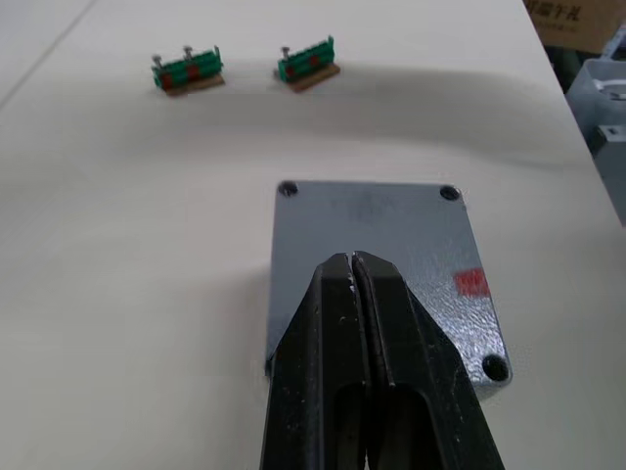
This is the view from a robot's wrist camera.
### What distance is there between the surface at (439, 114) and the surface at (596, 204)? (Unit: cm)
11.0cm

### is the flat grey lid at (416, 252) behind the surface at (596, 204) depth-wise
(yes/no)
no

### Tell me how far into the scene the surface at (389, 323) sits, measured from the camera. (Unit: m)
0.066m

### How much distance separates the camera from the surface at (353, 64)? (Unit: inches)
11.5in

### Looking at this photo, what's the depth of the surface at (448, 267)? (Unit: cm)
13.1cm

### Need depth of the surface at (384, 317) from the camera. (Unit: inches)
2.6in

